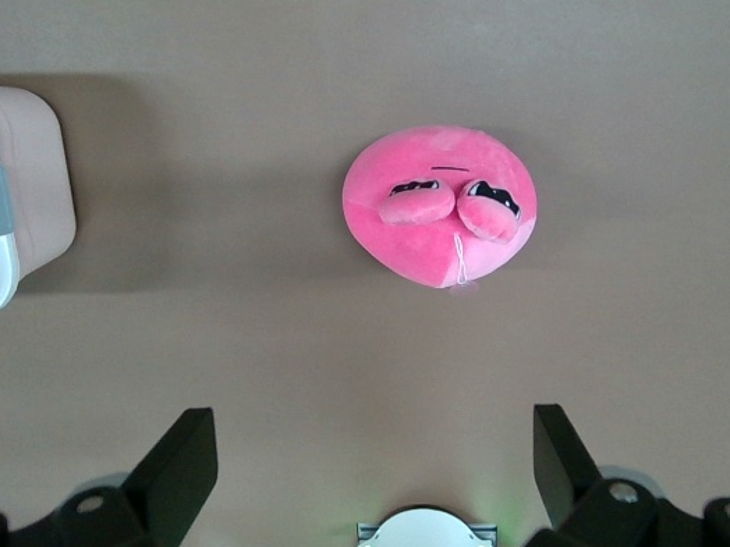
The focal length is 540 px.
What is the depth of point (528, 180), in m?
0.539
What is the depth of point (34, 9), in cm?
57.4
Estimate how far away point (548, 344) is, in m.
0.642
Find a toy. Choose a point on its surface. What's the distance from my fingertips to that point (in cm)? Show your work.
Where the fingertips would meet: at (374, 415), depth ≈ 16.4 cm
Toy: at (439, 199), depth ≈ 42.4 cm
Forward = object depth − fingertip depth = 42.4 − 16.4 = 26.0 cm
Right of the fingertips ≈ 3.4 cm
Down from the fingertips ≈ -7.5 cm
Total distance = √(forward² + right² + down²) = √(26.0² + 3.4² + (-7.5)²) = 27.3 cm
